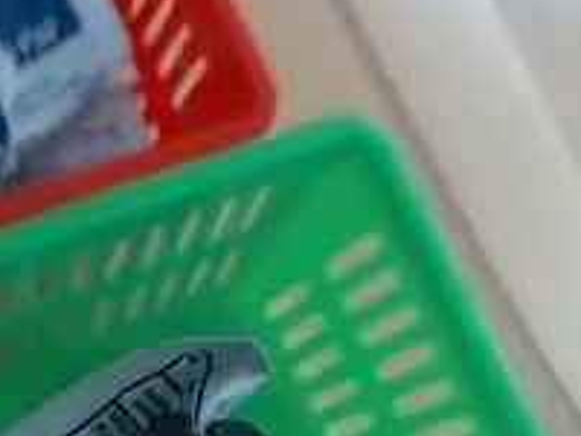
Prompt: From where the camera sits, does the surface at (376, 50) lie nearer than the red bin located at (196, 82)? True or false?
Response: False.

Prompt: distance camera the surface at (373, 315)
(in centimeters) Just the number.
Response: 17.9

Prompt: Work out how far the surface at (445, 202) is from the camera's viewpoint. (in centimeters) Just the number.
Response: 23.9

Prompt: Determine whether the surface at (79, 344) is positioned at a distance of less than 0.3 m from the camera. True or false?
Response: True.

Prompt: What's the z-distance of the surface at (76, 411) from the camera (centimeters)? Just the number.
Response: 12.3

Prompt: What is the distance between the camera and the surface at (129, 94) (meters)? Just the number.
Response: 0.191

